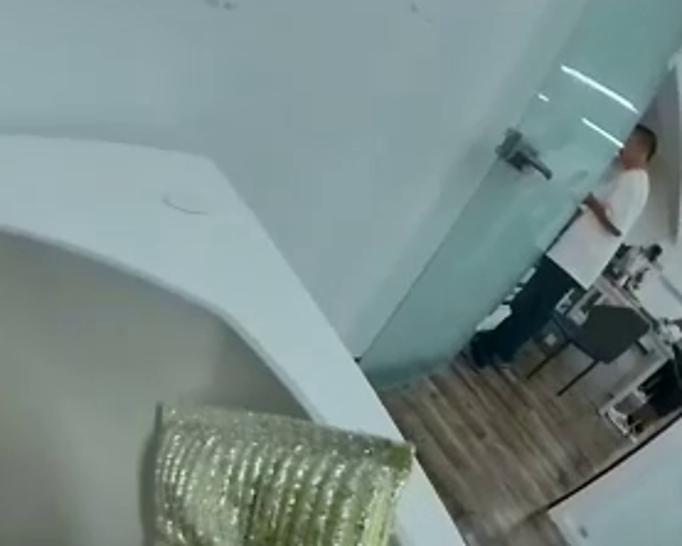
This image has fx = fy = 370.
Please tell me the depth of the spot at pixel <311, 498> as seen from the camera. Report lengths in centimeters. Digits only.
9.9
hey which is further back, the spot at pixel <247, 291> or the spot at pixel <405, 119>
spot at pixel <405, 119>
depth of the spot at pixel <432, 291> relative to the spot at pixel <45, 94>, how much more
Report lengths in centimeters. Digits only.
81.3
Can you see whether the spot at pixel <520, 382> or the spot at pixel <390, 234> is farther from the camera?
spot at pixel <520, 382>
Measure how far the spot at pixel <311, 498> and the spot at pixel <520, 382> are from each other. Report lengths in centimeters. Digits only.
277.4
